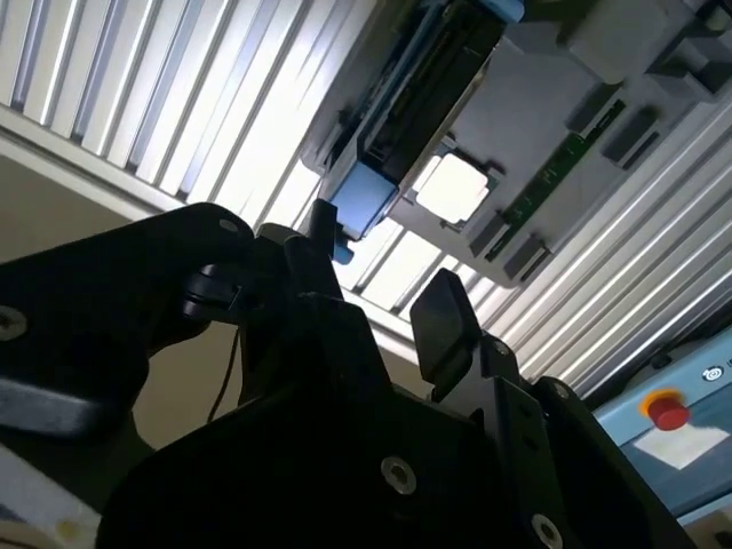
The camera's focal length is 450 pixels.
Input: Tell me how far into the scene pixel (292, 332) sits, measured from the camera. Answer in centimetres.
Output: I'd say 9 centimetres.
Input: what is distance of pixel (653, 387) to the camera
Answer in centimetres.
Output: Roughly 39 centimetres from the viewpoint.
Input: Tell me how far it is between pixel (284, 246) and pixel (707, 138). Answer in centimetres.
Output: They're about 36 centimetres apart.
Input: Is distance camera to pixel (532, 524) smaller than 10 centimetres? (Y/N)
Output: Y
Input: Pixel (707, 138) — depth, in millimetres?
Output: Depth: 328 millimetres.
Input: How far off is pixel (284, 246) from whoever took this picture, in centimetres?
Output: Roughly 12 centimetres from the viewpoint.
